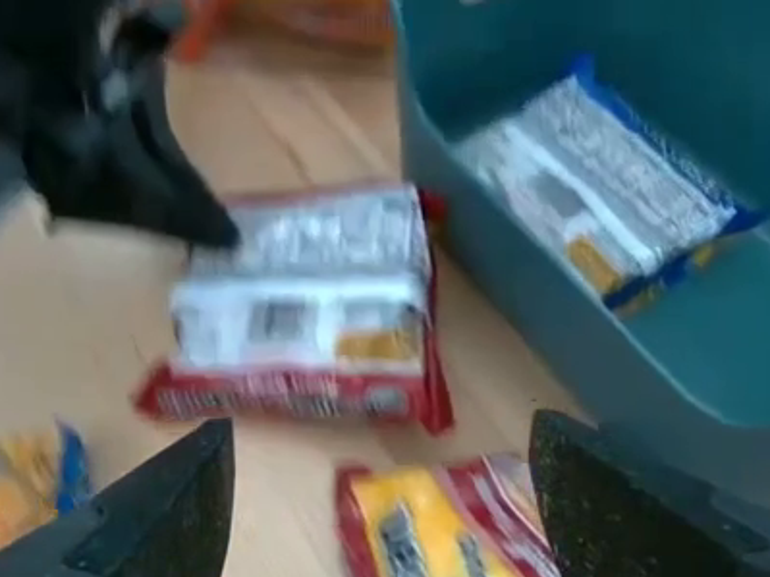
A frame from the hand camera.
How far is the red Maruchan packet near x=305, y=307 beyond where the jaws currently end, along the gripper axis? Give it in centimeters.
15.8 centimeters
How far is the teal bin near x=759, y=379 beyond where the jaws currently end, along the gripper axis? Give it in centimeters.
16.2 centimeters
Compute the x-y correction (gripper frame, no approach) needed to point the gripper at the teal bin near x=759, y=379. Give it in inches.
7.4 inches right, 2.2 inches down
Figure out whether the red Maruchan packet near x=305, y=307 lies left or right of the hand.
left
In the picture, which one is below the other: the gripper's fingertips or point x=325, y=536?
point x=325, y=536
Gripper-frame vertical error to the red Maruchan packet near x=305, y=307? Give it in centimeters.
2.1 centimeters down
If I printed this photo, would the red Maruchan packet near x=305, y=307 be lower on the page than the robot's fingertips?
no
